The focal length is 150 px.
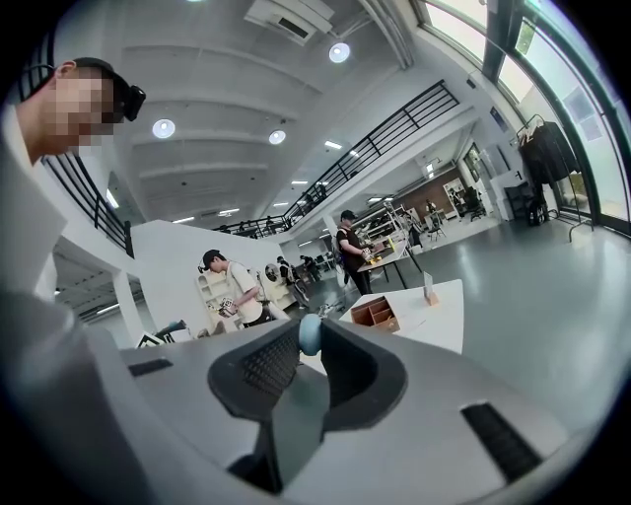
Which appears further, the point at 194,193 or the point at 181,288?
the point at 194,193

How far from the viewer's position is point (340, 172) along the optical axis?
183.69 inches

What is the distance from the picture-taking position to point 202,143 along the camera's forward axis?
11.102ft

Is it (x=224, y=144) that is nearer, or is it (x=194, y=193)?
(x=224, y=144)

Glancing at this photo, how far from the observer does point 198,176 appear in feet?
14.201

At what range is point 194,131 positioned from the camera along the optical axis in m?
2.865

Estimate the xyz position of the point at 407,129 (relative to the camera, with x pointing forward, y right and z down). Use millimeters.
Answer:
(2847, 2395, -3090)

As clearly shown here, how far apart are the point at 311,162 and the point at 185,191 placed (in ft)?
16.760

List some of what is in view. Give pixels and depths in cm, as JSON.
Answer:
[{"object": "box", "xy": [377, 314], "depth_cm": 63.5}]

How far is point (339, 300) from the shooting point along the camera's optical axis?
338.5cm

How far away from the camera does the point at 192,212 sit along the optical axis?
18.793 ft

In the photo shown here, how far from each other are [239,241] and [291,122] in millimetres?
4372

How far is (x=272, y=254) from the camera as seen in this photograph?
474.1cm

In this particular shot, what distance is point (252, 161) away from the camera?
5.060 metres

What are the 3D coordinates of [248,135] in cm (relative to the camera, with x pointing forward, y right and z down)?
(402.3, -218.6, -380.3)

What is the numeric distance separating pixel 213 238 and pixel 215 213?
140.63 inches

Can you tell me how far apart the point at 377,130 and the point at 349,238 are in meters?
3.553
